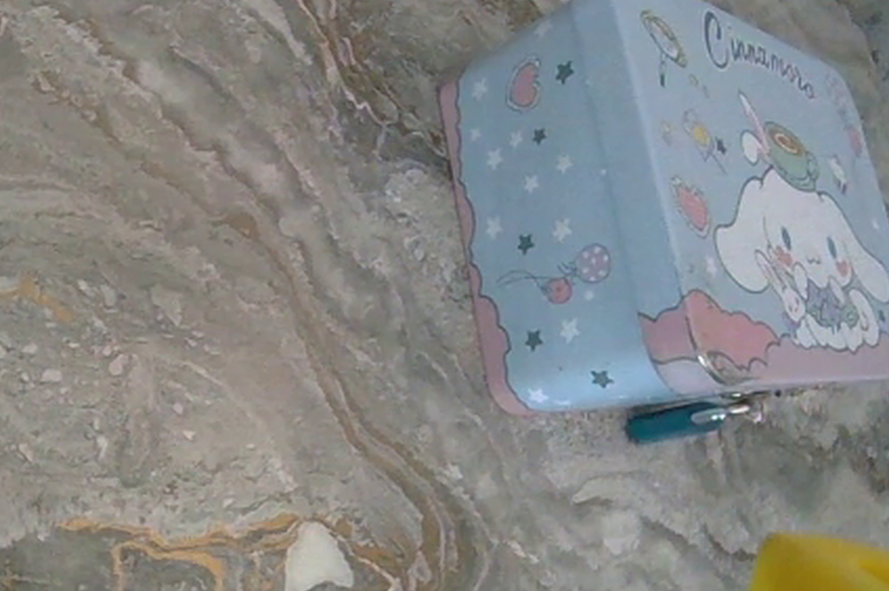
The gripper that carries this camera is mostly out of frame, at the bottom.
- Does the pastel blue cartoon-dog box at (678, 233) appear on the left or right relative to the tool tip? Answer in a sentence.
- To reach the pastel blue cartoon-dog box at (678, 233), the hand has to go right.
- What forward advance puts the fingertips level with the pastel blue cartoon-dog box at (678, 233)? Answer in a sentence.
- Depth-wise, along the approach, the pastel blue cartoon-dog box at (678, 233) lies in front of the fingers by 13.5 cm.
